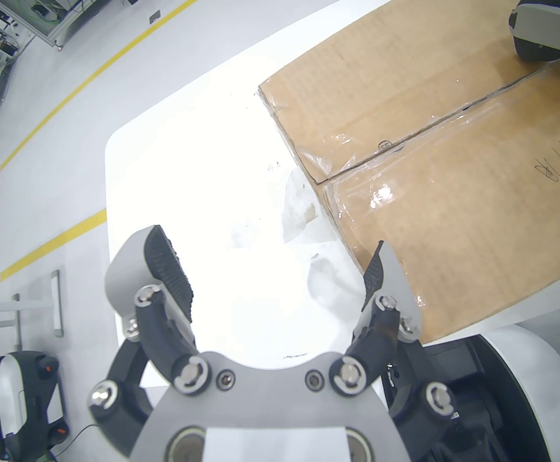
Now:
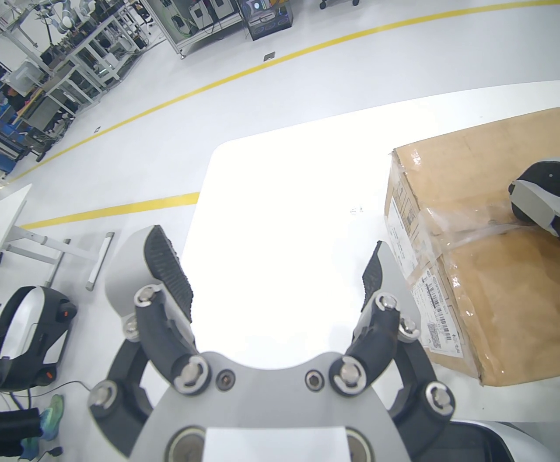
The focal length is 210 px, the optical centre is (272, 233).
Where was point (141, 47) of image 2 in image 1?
[11, 53]
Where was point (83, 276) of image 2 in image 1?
[48, 326]
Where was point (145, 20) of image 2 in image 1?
[7, 22]
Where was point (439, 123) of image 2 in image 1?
hidden
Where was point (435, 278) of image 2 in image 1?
[338, 232]
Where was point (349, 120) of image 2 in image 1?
[237, 65]
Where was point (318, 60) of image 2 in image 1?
[209, 7]
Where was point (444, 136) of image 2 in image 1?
[311, 52]
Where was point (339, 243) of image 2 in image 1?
[261, 212]
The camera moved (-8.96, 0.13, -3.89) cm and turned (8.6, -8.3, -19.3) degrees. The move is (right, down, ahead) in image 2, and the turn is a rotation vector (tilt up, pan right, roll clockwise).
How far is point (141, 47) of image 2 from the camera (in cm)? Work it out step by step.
Same point in image 1: (11, 53)
Lens distortion: too large to triangulate
Depth by eye ≈ 369.6 cm
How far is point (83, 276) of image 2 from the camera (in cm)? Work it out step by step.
Same point in image 1: (48, 326)
Lens distortion: too large to triangulate
Depth by eye ≈ 160.2 cm
